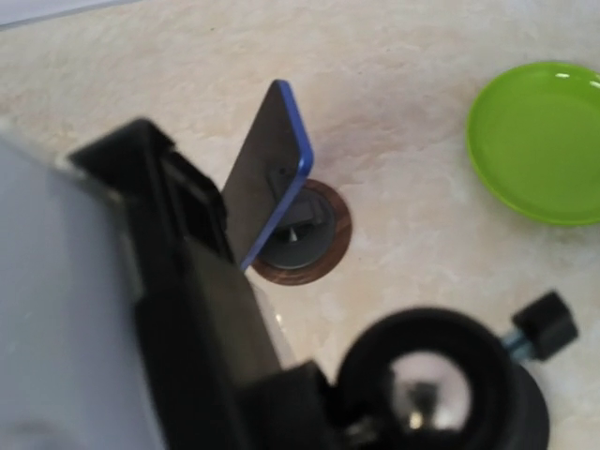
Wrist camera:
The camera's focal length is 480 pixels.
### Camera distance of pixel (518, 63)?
approx. 0.401 metres

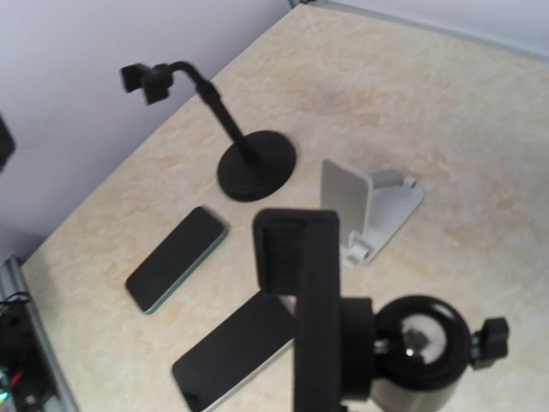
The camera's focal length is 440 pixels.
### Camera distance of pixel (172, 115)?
approx. 0.803 metres

